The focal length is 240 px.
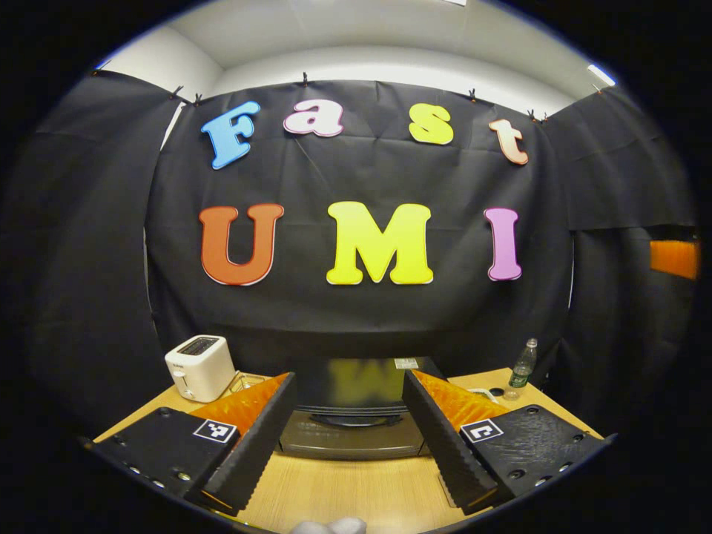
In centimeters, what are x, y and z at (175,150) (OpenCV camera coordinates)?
(-70.4, -52.4, 60.9)

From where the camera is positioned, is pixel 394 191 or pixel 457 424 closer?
pixel 457 424

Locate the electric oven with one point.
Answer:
(352,434)

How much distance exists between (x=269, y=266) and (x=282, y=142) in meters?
0.49

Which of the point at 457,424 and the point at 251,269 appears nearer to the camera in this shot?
the point at 457,424

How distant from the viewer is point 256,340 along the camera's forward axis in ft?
2.16

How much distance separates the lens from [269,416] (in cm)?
8.1

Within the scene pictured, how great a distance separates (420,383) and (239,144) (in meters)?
0.93

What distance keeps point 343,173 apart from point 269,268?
40.7cm

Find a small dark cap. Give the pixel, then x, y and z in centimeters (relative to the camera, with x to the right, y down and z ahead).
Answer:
(496, 391), at (39.8, 39.6, 49.0)

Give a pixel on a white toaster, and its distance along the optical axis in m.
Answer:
[199,367], 0.405 m

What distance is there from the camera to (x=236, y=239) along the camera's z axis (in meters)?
0.67

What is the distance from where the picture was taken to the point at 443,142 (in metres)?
0.72

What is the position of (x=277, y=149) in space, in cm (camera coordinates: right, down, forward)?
(-26.6, -45.5, 67.9)

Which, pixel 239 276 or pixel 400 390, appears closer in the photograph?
pixel 400 390

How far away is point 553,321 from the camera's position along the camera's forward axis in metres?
0.70

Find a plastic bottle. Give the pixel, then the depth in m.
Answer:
[524, 363], 0.427 m

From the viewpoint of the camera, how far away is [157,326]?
23.99 inches

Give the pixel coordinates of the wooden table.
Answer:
(357, 493)

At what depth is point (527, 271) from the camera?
710mm

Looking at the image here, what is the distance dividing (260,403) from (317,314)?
23.37 inches

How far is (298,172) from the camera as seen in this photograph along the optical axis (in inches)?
27.13
